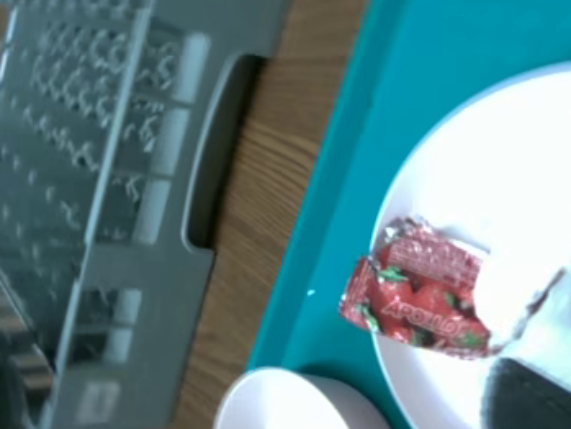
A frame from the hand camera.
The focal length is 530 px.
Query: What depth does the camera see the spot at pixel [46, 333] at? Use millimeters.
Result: It's about 480 mm away.
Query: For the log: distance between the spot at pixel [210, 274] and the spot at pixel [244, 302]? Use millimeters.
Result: Estimated: 45 mm.
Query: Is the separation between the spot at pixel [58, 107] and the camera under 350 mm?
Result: nope
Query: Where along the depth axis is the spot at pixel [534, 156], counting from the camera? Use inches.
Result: Its depth is about 9.5 in.
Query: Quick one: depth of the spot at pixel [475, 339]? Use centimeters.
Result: The depth is 24.1 cm.
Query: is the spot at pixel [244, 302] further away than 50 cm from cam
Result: nope
